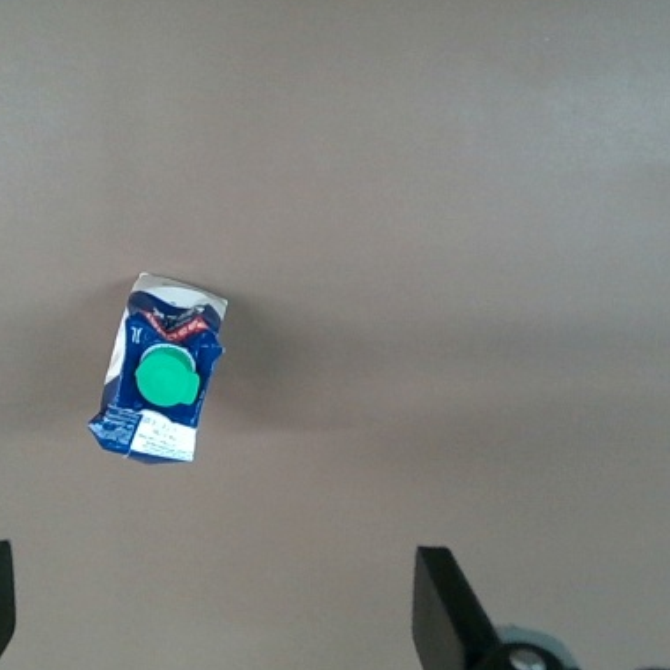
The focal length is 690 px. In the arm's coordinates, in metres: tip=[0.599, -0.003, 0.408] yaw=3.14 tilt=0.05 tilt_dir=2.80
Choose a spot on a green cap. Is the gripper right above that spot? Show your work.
Green cap: pixel (164, 374)
Spot straight below the gripper: (223, 321)
Gap right in the picture ≈ -0.031 m
Gap up in the picture ≈ 0.000 m
Picture right, in the arm's axes = (cos(yaw), sin(yaw)) = (cos(3.14), sin(3.14)) = (-1.000, 0.002)
Picture up, in the arm's axes = (-sin(yaw), cos(yaw)) = (-0.002, -1.000)
Move = gap right × picture right + gap up × picture up = -0.031 × (-1.000, 0.002) + 0.000 × (-0.002, -1.000) = (0.031, 0.000) m
Goal = tip + move = (0.599, -0.003) + (0.031, 0.000) = (0.630, -0.003) m
Length of the move = √(0.031² + 0.000²) = 0.031 m
Lined up (within 0.02 m)? 0.031 ≥ 0.02, so no
